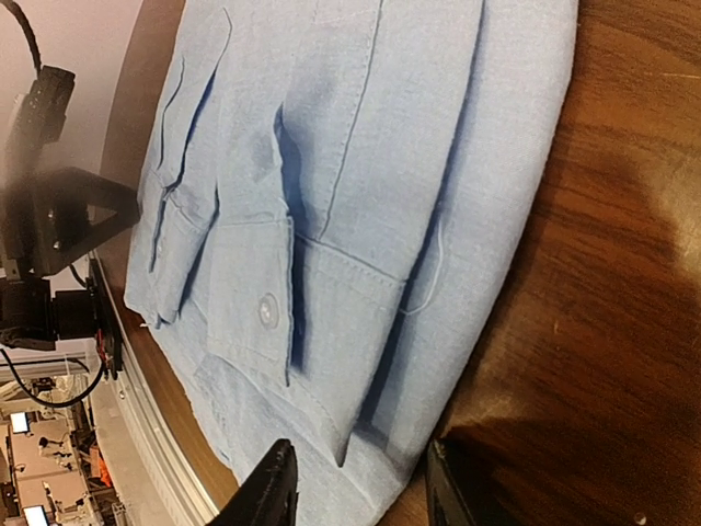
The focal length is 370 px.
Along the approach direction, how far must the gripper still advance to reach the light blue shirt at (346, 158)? about 4.4cm
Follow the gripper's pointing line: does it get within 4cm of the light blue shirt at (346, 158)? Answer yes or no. no
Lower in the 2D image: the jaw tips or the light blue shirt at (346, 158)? the jaw tips
